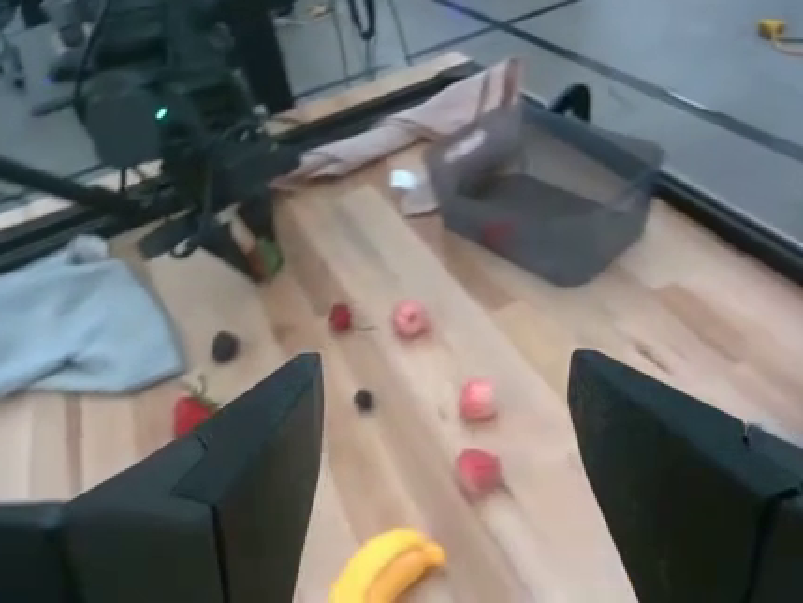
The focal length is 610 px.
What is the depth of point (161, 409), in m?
0.52
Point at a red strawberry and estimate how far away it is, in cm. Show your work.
Location: (481, 478)
Endpoints: (479, 450), (479, 497)
Span in the image = 497 - 450 = 47 px
True span ~ 3.1 cm
Depth = focal length * true span / span in the image = 610 * 3.1 / 47 = 40.2 cm
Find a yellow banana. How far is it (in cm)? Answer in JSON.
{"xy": [397, 557], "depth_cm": 35.7}
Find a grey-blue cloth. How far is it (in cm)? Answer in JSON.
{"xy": [60, 328], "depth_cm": 60.3}
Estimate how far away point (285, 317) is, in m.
0.58
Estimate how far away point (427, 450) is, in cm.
43.9
